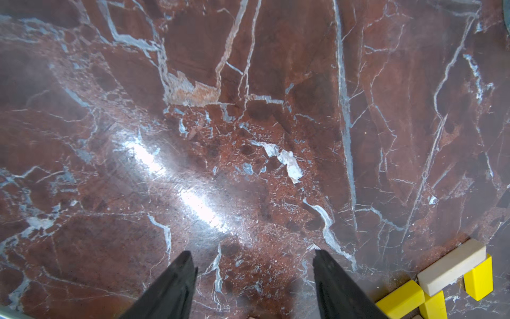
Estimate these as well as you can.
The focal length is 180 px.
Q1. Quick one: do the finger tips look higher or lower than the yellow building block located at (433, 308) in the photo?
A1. Higher.

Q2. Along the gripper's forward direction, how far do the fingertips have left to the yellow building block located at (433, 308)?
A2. About 7.3 centimeters.

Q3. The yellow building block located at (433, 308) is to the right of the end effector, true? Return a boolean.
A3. True

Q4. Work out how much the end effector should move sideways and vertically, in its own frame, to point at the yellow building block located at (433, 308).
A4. Right: 25.3 centimeters, down: 20.3 centimeters.

